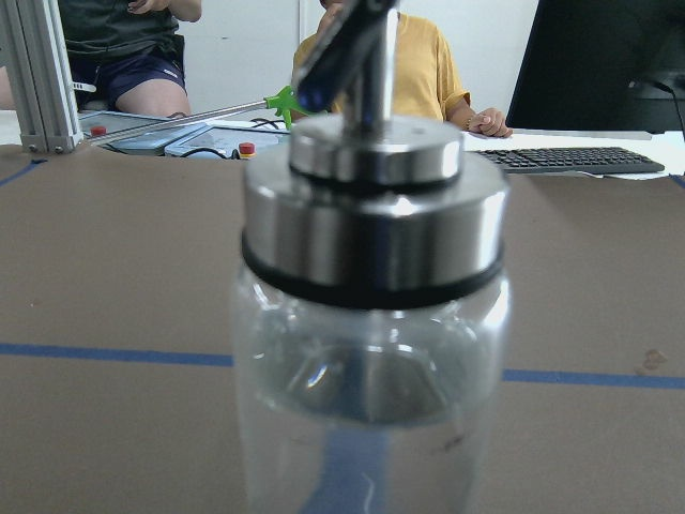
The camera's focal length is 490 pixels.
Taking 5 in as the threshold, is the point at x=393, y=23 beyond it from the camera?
no
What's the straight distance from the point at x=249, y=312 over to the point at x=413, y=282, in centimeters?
3.8 cm
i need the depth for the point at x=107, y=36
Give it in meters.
1.481 m
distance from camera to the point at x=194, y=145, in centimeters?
97.2 cm
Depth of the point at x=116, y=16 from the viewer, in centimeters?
148.3 cm
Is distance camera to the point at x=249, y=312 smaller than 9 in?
yes
